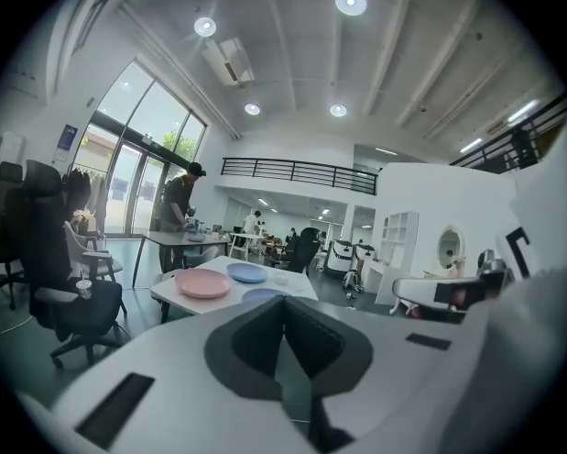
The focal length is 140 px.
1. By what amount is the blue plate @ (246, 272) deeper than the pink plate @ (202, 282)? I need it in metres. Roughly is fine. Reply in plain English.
Seen from the camera, the blue plate @ (246, 272) lies further off than the pink plate @ (202, 282) by about 0.3 m.
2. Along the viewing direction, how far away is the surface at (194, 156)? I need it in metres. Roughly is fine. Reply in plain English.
The depth of the surface at (194, 156) is 4.2 m.
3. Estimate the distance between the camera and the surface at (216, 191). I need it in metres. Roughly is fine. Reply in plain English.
From the viewpoint of this photo, the surface at (216, 191) is 5.4 m away.
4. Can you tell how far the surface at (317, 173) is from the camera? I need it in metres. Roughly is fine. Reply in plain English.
In this image, the depth of the surface at (317, 173) is roughly 4.7 m.
